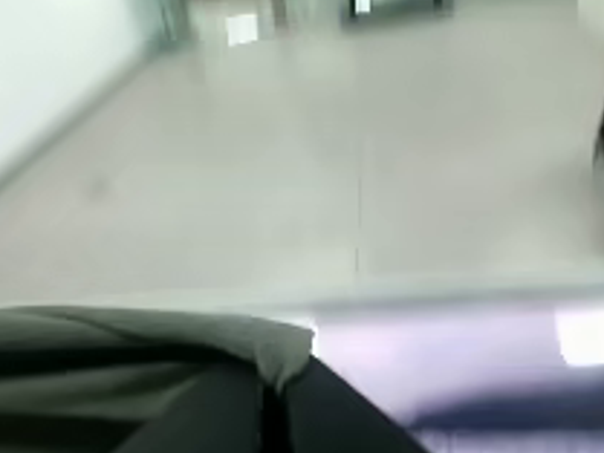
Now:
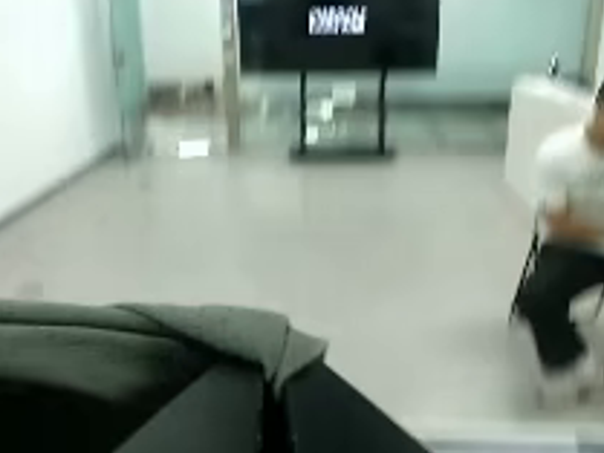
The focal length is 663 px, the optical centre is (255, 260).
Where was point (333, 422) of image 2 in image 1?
on the gripper
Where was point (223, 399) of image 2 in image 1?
on the gripper
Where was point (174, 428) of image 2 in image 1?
on the gripper
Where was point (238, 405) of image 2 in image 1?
on the gripper
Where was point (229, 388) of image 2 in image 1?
on the gripper
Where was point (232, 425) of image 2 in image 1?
on the gripper
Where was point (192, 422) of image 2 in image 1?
on the gripper
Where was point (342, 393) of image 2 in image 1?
on the gripper
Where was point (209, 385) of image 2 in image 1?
on the gripper
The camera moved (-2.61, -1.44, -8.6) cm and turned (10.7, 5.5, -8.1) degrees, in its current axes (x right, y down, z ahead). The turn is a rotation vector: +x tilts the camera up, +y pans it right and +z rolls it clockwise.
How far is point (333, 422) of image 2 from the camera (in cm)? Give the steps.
Same point in image 1: it moves with the camera, so can't triangulate
Depth ≈ 11.2 cm
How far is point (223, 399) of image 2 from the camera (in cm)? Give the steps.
Same point in image 1: it moves with the camera, so can't triangulate
Depth ≈ 12.1 cm
